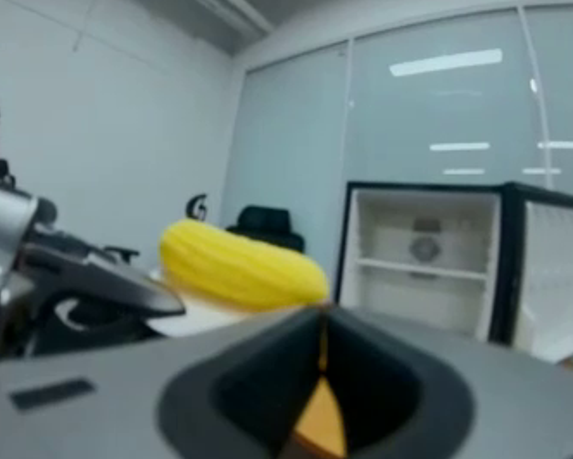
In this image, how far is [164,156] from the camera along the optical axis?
194.7 cm

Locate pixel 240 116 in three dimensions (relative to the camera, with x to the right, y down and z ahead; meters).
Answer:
(-0.417, -0.971, 2.121)

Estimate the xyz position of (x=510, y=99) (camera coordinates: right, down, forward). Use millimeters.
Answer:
(1075, -593, 877)

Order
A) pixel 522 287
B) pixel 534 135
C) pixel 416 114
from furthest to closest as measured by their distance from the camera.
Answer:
1. pixel 416 114
2. pixel 534 135
3. pixel 522 287

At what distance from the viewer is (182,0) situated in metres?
1.807

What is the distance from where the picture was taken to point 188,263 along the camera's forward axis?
201 millimetres

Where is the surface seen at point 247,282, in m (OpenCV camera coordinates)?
(-0.027, 0.036, 0.180)

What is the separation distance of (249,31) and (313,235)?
1.980 metres

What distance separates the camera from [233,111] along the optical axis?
2.173 meters

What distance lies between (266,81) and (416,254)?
1.869 metres

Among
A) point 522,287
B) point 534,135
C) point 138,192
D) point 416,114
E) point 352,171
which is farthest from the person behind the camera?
point 138,192

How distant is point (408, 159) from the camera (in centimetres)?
122.3

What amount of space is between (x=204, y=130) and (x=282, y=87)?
0.807m

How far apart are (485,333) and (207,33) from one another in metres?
2.926

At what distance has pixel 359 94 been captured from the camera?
1407 millimetres

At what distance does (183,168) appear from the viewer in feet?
6.794

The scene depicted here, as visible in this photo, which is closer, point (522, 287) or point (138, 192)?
point (522, 287)

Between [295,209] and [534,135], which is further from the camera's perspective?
[295,209]

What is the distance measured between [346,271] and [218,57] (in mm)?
2469

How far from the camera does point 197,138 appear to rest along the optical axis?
2.130m

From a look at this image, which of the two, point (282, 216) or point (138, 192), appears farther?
point (138, 192)

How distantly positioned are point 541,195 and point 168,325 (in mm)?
682

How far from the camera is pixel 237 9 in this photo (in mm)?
1789
